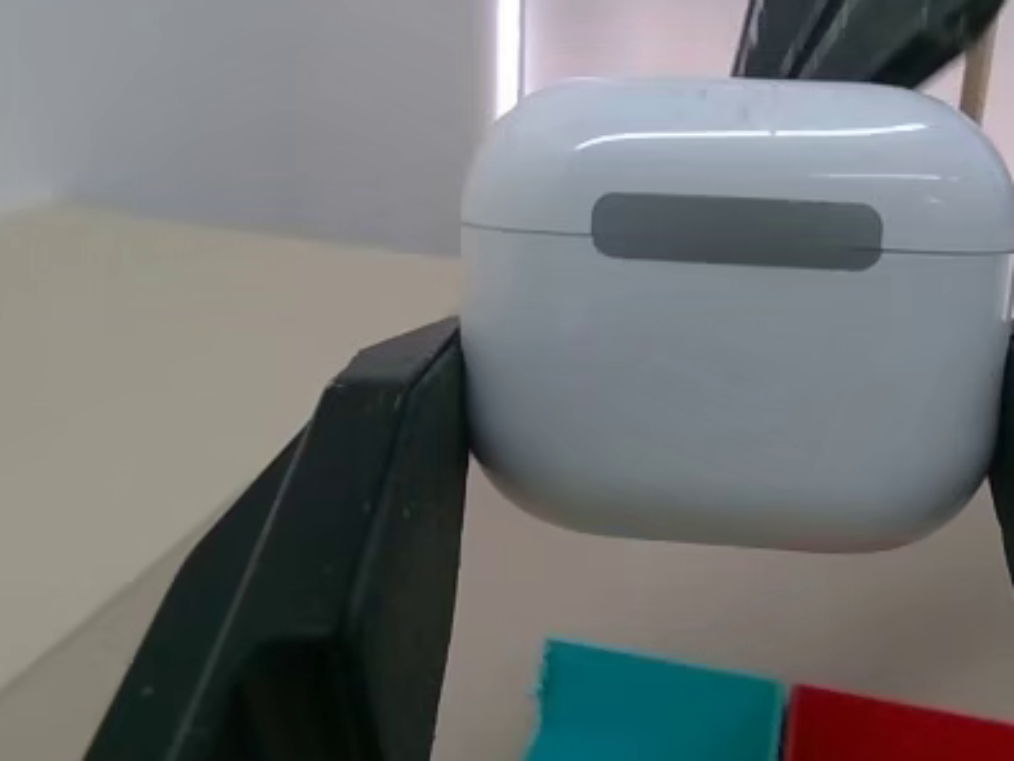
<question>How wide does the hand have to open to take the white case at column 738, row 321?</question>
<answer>0.048 m</answer>
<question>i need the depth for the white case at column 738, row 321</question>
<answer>0.087 m</answer>
